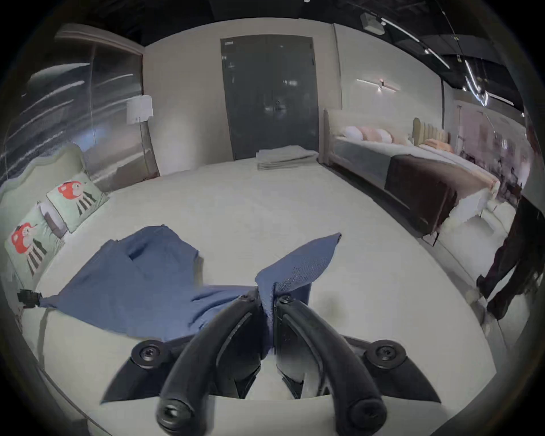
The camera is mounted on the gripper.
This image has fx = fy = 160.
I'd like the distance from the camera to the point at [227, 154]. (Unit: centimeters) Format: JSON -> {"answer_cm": 240.3}
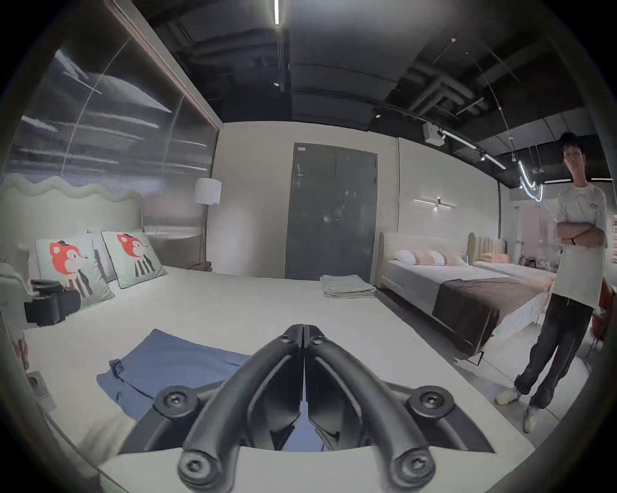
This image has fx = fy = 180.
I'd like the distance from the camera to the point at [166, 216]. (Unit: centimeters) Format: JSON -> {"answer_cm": 170.3}
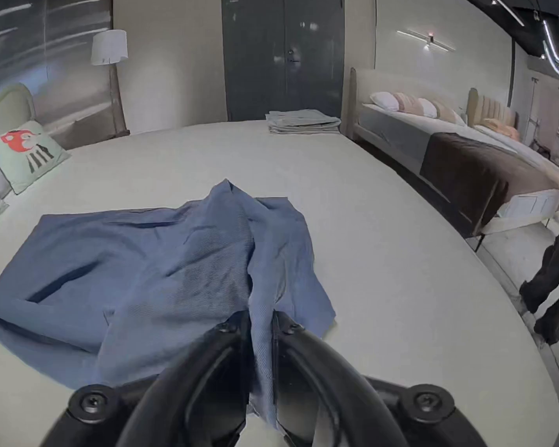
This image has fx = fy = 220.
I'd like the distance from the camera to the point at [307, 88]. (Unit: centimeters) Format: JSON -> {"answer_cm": 237.5}
